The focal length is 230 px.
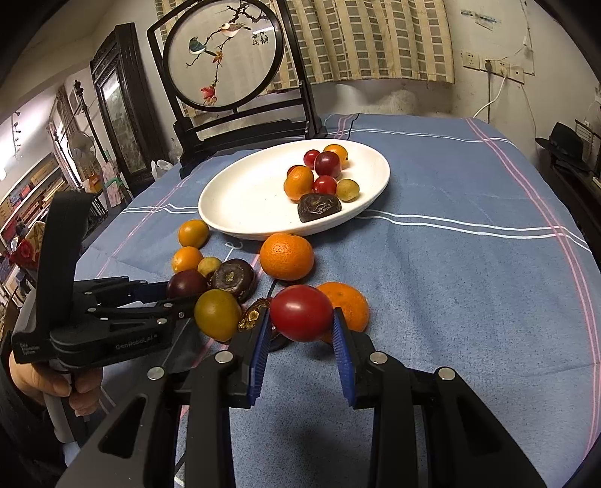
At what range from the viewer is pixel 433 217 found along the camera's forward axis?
0.716 ft

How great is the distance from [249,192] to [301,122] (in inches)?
8.44

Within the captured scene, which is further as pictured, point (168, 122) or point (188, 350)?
point (168, 122)

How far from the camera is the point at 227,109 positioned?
1.395 ft

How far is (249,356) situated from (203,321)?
0.099 metres

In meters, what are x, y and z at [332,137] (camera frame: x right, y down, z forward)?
(0.066, -0.256, 0.455)

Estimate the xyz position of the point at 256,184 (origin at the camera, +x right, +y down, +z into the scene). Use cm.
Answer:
(-7.1, -11.1, 34.4)

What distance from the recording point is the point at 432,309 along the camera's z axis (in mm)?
150

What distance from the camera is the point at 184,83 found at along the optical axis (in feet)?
1.245

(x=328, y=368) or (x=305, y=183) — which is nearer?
(x=328, y=368)

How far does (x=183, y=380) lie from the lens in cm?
6.6

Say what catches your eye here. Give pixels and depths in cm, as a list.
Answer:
- red cherry tomato (301, 312): 10.7 cm

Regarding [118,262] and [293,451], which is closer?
[293,451]

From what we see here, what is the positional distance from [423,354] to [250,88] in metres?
0.525

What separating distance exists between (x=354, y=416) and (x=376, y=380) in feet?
0.233

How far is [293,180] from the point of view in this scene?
0.260 metres

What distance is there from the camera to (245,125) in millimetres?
1156

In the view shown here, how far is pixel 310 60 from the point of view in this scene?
69.9 cm
